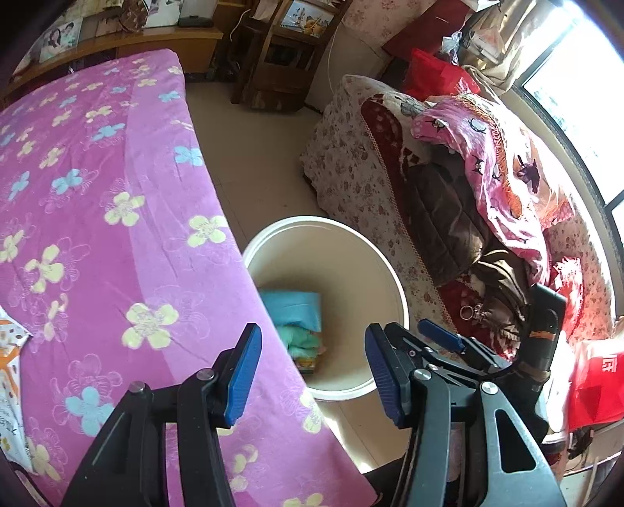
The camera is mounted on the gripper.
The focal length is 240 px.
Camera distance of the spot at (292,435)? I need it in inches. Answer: Estimated at 5.5 inches.
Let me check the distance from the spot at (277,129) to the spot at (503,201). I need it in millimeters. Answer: 1059 millimeters or so.
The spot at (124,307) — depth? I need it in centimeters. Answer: The camera is 12.8 centimeters from the spot at (124,307).
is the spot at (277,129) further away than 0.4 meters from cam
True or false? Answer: True.
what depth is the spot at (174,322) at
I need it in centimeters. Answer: I'd say 14.3 centimeters.
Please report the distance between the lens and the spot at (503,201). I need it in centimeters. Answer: I'd estimate 46.2 centimeters.
